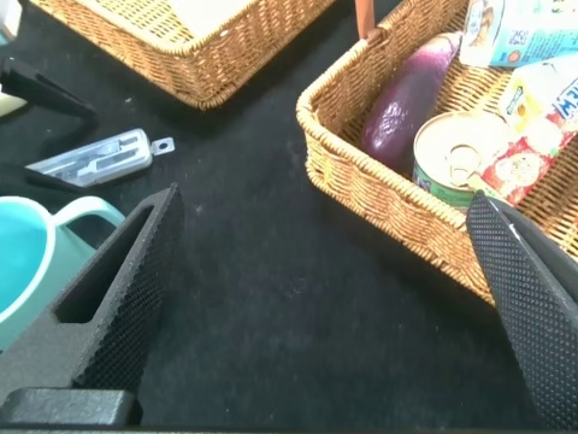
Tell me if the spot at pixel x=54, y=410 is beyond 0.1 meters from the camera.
No.
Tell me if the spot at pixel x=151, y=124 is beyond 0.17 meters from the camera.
Yes.
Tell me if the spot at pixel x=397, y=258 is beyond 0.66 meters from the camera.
No.
